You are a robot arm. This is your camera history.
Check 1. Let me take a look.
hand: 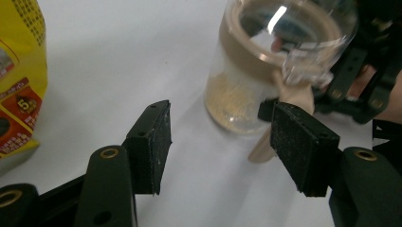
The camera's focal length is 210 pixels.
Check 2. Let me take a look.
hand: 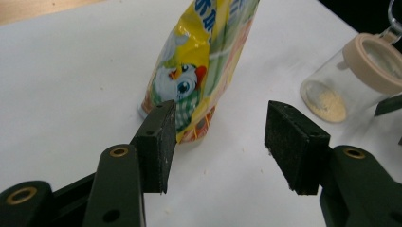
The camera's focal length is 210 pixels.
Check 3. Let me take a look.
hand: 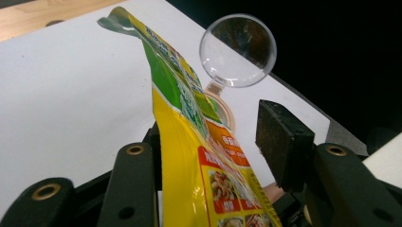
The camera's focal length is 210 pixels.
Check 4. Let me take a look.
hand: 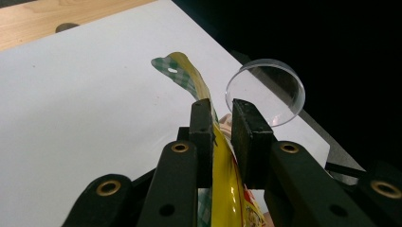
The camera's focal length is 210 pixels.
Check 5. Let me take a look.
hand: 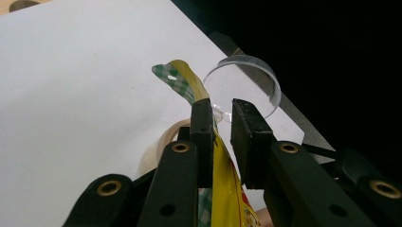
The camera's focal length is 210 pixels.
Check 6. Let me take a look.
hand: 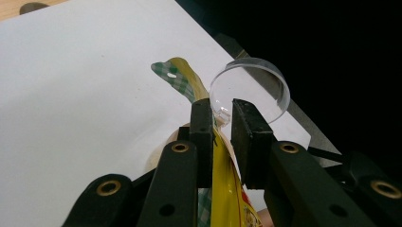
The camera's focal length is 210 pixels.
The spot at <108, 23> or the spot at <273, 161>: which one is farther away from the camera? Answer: spot at <108, 23>
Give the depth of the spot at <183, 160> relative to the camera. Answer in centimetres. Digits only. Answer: 6.8
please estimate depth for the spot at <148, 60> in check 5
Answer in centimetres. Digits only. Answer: 35.0
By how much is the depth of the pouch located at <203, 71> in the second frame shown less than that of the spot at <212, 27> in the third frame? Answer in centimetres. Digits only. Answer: 5.9
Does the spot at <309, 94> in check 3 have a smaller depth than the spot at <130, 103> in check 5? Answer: No.
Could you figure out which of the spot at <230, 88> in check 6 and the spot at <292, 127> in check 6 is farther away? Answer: spot at <292, 127> in check 6
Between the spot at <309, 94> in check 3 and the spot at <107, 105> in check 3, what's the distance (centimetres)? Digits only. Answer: 118.3
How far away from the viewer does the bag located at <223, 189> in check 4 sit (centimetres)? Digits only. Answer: 8.8
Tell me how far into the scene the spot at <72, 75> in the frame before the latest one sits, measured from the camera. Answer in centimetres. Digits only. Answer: 28.0
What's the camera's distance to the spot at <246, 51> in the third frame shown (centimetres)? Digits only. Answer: 22.4
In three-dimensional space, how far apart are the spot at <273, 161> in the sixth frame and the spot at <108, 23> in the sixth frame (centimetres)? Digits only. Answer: 36.1
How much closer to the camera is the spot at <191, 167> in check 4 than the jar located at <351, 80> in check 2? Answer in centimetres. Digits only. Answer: 17.0
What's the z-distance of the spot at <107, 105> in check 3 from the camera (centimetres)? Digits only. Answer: 29.5
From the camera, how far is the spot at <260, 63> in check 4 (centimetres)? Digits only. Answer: 19.6
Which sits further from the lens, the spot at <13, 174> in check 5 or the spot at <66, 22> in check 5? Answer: spot at <66, 22> in check 5
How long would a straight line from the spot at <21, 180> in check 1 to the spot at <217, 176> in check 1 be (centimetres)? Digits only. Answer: 13.3
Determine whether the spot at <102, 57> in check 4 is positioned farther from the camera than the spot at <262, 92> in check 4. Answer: Yes.
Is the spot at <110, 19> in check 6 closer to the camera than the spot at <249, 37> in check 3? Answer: No.
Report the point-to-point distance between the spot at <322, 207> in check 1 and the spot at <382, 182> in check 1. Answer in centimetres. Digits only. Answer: 17.5
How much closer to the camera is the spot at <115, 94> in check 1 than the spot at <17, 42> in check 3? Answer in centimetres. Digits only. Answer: 12.8
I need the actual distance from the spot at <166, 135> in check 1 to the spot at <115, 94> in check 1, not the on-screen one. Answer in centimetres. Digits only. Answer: 9.8
